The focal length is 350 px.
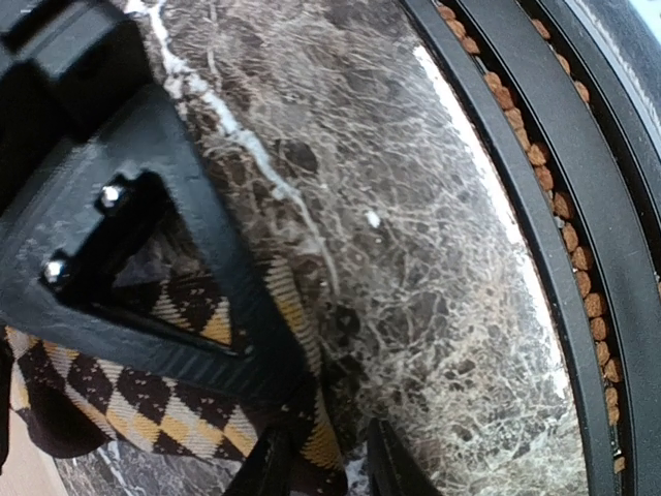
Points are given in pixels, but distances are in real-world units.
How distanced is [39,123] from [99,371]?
0.108 metres

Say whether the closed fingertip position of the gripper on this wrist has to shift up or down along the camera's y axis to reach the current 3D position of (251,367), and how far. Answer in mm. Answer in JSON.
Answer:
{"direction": "up", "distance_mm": 25}

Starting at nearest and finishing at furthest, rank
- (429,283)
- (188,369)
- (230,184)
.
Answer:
(188,369) < (429,283) < (230,184)

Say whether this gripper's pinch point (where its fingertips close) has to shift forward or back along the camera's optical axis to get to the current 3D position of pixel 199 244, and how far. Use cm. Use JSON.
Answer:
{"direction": "back", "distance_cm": 1.7}

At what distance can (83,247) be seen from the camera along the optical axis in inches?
2.56

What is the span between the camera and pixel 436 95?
0.337 feet

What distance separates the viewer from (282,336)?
8.7 centimetres

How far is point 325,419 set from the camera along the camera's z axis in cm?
10.0

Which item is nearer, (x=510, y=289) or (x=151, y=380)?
(x=510, y=289)

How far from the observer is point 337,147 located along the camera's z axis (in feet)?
0.367

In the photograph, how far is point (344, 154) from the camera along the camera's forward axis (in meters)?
0.111

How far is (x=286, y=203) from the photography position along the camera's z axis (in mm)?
116

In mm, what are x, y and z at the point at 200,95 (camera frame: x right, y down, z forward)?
(-49, -62, 129)

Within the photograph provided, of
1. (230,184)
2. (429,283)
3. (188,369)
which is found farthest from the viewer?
(230,184)

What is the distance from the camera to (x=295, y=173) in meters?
0.116

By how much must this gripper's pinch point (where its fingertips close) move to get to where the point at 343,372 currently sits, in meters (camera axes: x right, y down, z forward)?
(0.004, -0.014, 0.017)

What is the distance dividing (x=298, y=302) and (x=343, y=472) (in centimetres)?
5.8

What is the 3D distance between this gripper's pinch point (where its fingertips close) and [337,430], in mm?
18

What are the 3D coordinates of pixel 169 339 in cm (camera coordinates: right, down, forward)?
(-3.6, 2.1, 7.6)

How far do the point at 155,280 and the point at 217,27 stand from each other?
11.1 cm

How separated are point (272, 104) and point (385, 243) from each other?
6.4 centimetres

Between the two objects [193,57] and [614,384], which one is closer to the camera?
[614,384]

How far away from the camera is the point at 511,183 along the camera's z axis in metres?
0.096

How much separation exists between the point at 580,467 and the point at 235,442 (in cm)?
12.4

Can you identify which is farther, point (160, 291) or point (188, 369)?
point (160, 291)

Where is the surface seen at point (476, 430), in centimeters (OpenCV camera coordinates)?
(4.9, 5.8, 9.6)

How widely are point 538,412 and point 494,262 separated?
5.2cm
